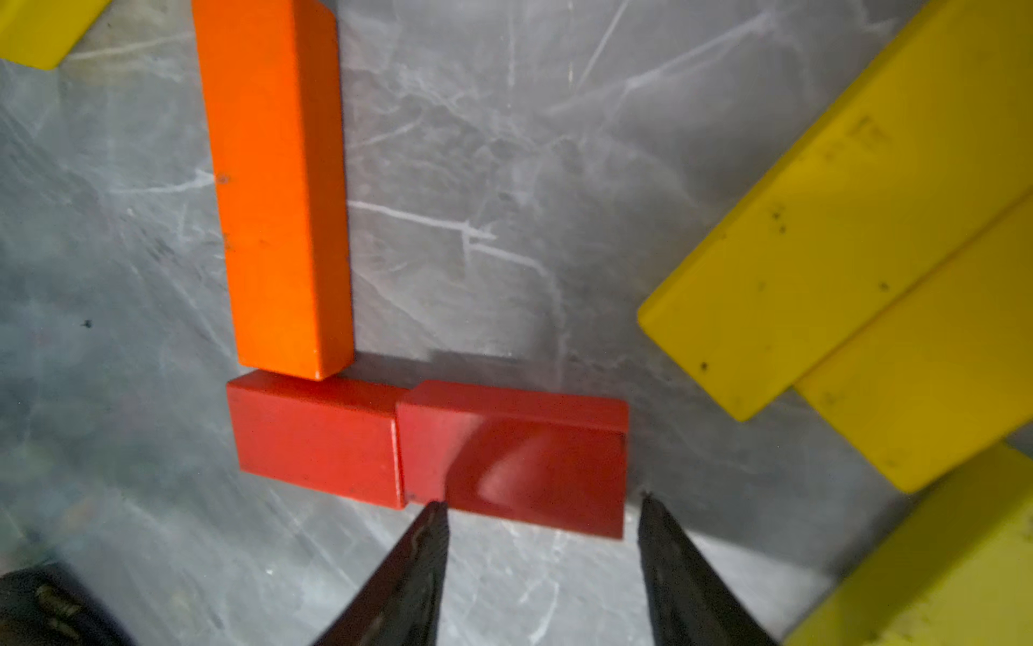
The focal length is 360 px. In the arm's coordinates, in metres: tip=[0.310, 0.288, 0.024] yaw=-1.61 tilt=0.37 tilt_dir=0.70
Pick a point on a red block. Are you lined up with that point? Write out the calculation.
Red block: pixel (511, 454)
Going straight down, the gripper lands at: (531, 522)
Error right in the image ≈ -0.005 m
Error up in the image ≈ 0.019 m
Image right, in the arm's axes = (cos(yaw), sin(yaw)) = (cos(-1.61), sin(-1.61)) = (-0.039, -0.999)
Image up, in the arm's axes = (-sin(yaw), cos(yaw)) = (0.999, -0.039)
Move = error right × image right + error up × image up = -0.005 × (-0.039, -0.999) + 0.019 × (0.999, -0.039) = (0.019, 0.004) m
Target = tip + move = (0.310, 0.288) + (0.019, 0.004) = (0.329, 0.292) m
Length of the move = √(0.019² + 0.004²) = 0.019 m
Lined up (within 0.02 m)? 0.019 < 0.02, so yes
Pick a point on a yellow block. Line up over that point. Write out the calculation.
Yellow block: pixel (912, 162)
Going straight down, the gripper lands at: (531, 522)
Error right in the image ≈ 0.067 m
Error up in the image ≈ 0.081 m
Image right, in the arm's axes = (cos(yaw), sin(yaw)) = (cos(-1.61), sin(-1.61)) = (-0.039, -0.999)
Image up, in the arm's axes = (-sin(yaw), cos(yaw)) = (0.999, -0.039)
Move = error right × image right + error up × image up = 0.067 × (-0.039, -0.999) + 0.081 × (0.999, -0.039) = (0.078, -0.070) m
Target = tip + move = (0.310, 0.288) + (0.078, -0.070) = (0.388, 0.218) m
Length of the move = √(0.078² + (-0.070)²) = 0.105 m
Already lined up (within 0.02 m)? 0.105 ≥ 0.02, so no
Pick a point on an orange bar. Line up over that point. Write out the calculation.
Orange bar: pixel (267, 46)
Going straight down, the gripper lands at: (531, 522)
Error right in the image ≈ -0.063 m
Error up in the image ≈ 0.109 m
Image right, in the arm's axes = (cos(yaw), sin(yaw)) = (cos(-1.61), sin(-1.61)) = (-0.039, -0.999)
Image up, in the arm's axes = (-sin(yaw), cos(yaw)) = (0.999, -0.039)
Move = error right × image right + error up × image up = -0.063 × (-0.039, -0.999) + 0.109 × (0.999, -0.039) = (0.111, 0.059) m
Target = tip + move = (0.310, 0.288) + (0.111, 0.059) = (0.421, 0.347) m
Length of the move = √(0.111² + 0.059²) = 0.126 m
Already lined up (within 0.02 m)? 0.126 ≥ 0.02, so no
